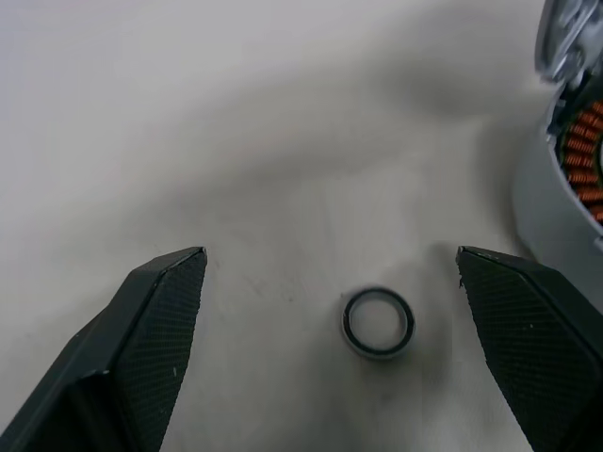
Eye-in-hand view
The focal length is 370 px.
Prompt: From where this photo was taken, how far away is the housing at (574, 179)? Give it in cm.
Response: 10.0cm

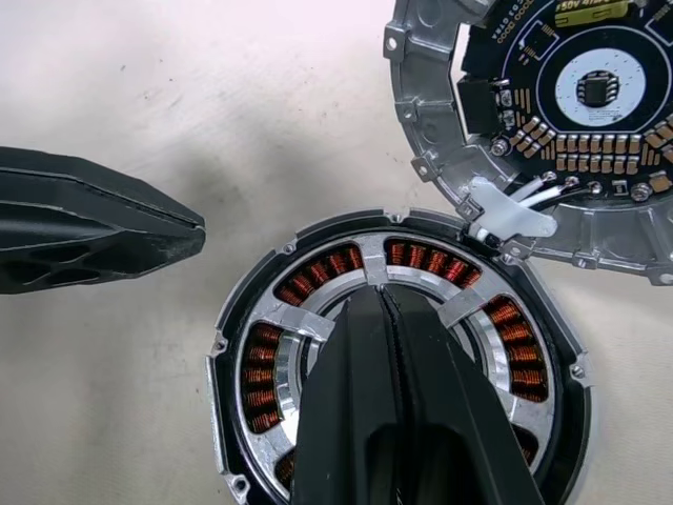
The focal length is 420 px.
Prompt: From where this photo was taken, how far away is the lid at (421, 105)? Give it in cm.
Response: 10.2cm

